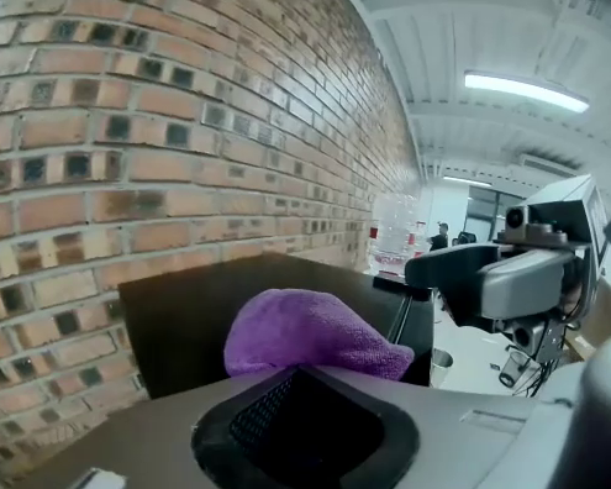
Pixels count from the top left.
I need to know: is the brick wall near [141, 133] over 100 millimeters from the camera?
yes
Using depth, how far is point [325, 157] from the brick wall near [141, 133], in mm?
about 586 millimeters
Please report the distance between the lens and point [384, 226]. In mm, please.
about 942 millimeters
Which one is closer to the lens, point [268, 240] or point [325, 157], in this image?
point [268, 240]
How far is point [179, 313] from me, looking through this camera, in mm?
about 165 millimeters
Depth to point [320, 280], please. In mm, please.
about 306 millimeters
